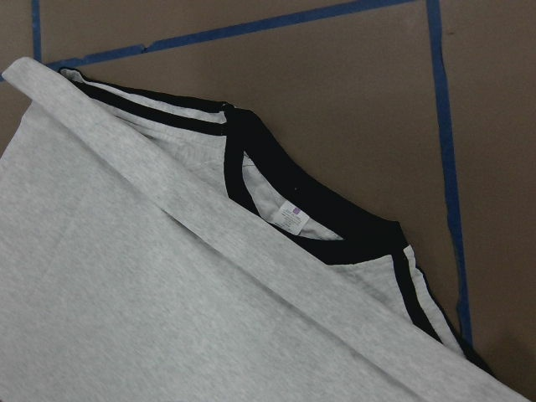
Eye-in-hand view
Q: How wide is the small white label seen at x=289, y=218 where the fingers would close on it? I need it in millimetres. Number only.
A: 25
